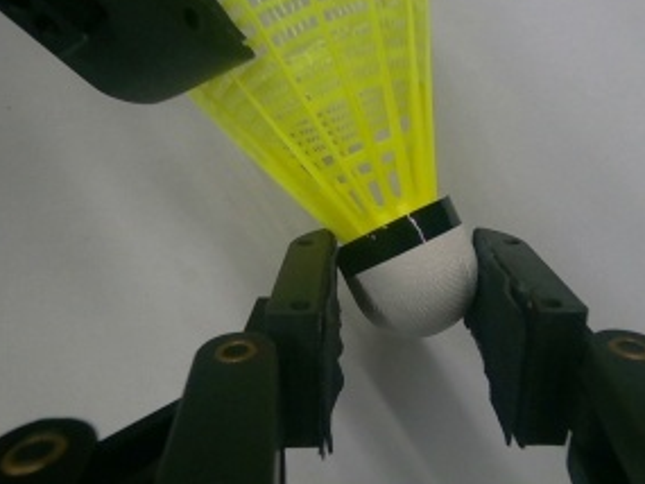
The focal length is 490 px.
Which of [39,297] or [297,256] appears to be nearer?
[297,256]

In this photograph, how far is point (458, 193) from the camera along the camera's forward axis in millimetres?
141

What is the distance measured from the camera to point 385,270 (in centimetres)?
7.7

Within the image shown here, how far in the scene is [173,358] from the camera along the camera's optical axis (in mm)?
133

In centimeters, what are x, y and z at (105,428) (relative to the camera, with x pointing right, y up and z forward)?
(-5.4, -4.7, 12.8)

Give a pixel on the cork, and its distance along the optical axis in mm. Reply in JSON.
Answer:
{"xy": [410, 290], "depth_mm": 77}

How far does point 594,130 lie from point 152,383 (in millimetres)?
146

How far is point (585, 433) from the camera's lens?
60 millimetres

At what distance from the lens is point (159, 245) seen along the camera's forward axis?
0.143 metres

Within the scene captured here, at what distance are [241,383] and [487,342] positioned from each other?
0.043 m

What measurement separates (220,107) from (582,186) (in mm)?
110

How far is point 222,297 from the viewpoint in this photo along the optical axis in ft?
0.448

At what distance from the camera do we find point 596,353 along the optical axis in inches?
2.33

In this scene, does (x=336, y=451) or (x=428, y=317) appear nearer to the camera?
(x=428, y=317)

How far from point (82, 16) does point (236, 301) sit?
0.085 m

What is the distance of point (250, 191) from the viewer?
146 mm

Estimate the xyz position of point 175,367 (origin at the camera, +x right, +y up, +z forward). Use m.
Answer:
(-0.038, -0.033, 0.132)

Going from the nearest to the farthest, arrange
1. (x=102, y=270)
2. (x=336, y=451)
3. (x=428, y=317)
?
1. (x=428, y=317)
2. (x=336, y=451)
3. (x=102, y=270)
